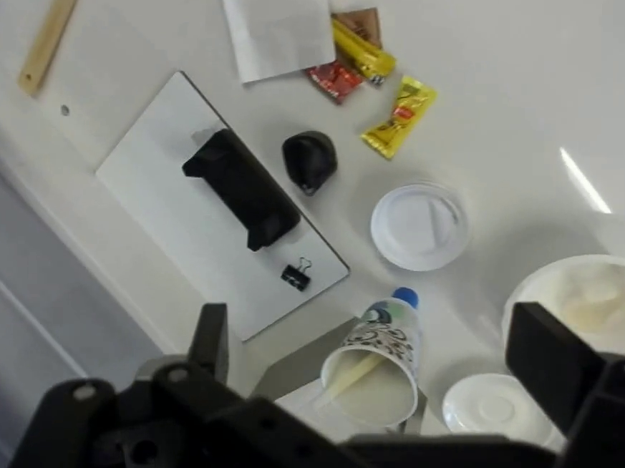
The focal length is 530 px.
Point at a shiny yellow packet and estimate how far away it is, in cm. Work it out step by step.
Position in the image: (375, 62)
Endpoints: (333, 37), (389, 74)
Apparent size = √((389 - 333)² + (74 - 37)²) = 67 px
True size ≈ 6.3 cm
Depth = focal length × true size / apparent size = 530 × 6.3 / 67 = 49.8 cm
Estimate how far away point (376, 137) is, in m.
0.527
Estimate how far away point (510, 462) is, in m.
0.090
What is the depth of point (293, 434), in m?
0.089
